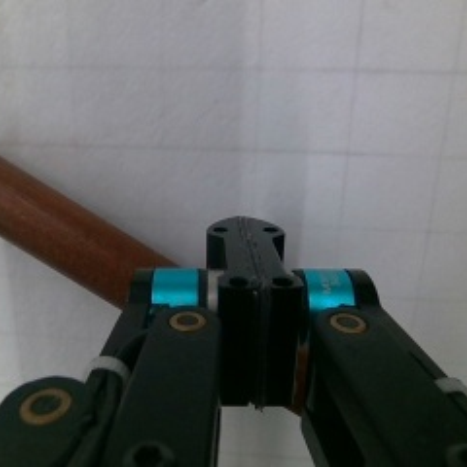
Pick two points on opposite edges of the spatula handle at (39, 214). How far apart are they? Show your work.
True span ≈ 1.7 cm
Opposite edges: (19, 248), (53, 191)
Span in pixels = √((53 − 19)² + (248 − 191)²) = 66 px
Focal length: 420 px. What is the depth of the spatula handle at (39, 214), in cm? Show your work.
Distance = focal length × true span / span in pixels = 420 × 1.7 / 66 = 10.8 cm
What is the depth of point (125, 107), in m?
0.110
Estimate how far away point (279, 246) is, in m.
0.091
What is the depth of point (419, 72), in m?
0.102
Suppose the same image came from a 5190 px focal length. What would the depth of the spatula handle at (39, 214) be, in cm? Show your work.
Distance = focal length × true span / span in pixels = 5190 × 1.7 / 66 = 133.7 cm
